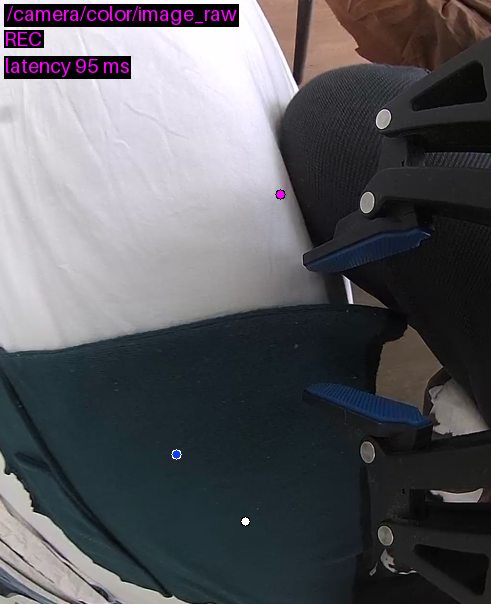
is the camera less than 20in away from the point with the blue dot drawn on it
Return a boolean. true
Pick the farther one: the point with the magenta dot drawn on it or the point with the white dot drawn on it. point with the white dot drawn on it
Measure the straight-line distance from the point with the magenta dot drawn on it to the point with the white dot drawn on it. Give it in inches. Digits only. 8.0
